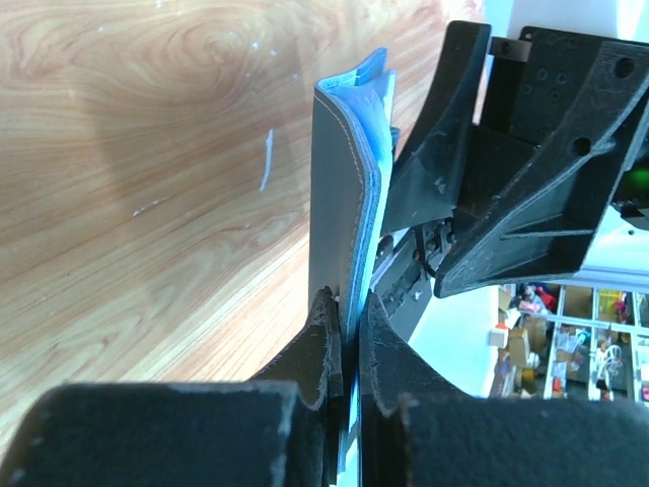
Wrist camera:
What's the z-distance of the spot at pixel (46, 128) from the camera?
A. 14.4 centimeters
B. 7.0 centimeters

A

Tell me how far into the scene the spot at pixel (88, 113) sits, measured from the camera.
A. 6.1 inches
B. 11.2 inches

A

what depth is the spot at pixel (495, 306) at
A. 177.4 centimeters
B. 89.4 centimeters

B

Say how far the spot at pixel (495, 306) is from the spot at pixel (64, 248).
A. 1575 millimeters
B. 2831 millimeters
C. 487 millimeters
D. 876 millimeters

D

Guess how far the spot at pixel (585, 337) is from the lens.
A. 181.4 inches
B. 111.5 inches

A

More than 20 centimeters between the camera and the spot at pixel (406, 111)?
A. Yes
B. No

A

